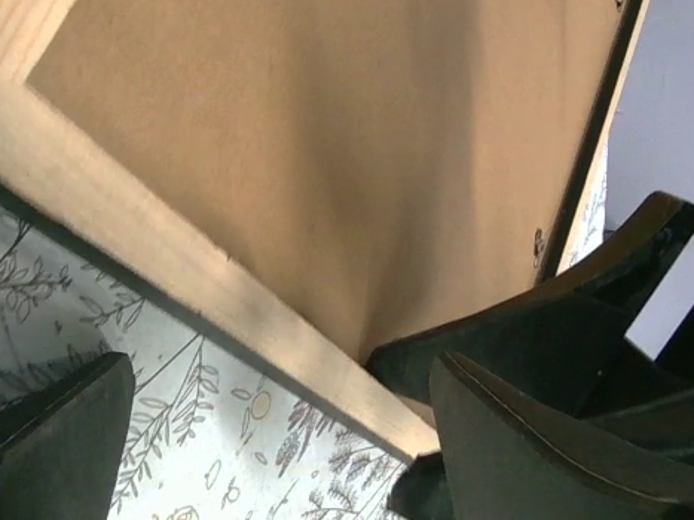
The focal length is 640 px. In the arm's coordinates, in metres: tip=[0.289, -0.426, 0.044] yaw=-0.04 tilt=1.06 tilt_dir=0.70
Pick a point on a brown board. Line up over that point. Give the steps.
Brown board: pixel (286, 100)
Spot straight below the gripper: (220, 342)
Gap right in the picture ≈ 0.030 m
Gap up in the picture ≈ 0.060 m
Picture right, in the arm's axes = (cos(yaw), sin(yaw)) = (cos(-0.04), sin(-0.04)) = (0.999, -0.040)
Picture up, in the arm's axes = (-sin(yaw), cos(yaw)) = (0.040, 0.999)
Move = gap right × picture right + gap up × picture up = 0.030 × (0.999, -0.040) + 0.060 × (0.040, 0.999) = (0.032, 0.059) m
Goal = tip + move = (0.289, -0.426) + (0.032, 0.059) = (0.321, -0.367) m
Length of the move = √(0.032² + 0.059²) = 0.067 m
Already lined up (within 0.02 m)? 0.067 ≥ 0.02, so no
